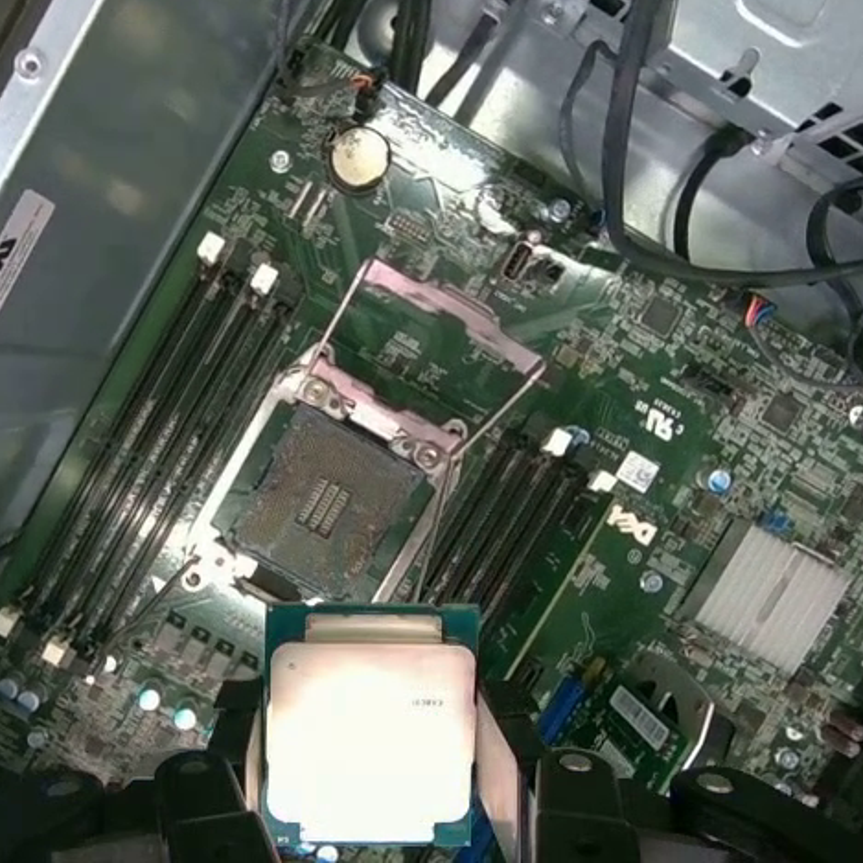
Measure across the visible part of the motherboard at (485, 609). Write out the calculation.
Actual size ≈ 32.2 cm
Endpoints: (98, 393), (834, 804)
Size in pixels = sqrt((834 - 98)^2 + (804 - 393)^2) = 843 px
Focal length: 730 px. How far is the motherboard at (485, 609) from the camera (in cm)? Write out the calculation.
Distance = focal length * actual size / size in pixels = 730 * 32.2 / 843 = 27.9 cm
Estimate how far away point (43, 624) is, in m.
0.257
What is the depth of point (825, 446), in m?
0.273
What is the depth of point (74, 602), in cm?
26.9
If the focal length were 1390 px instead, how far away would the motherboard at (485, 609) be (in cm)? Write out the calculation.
Distance = focal length * actual size / size in pixels = 1390 * 32.2 / 843 = 53.1 cm
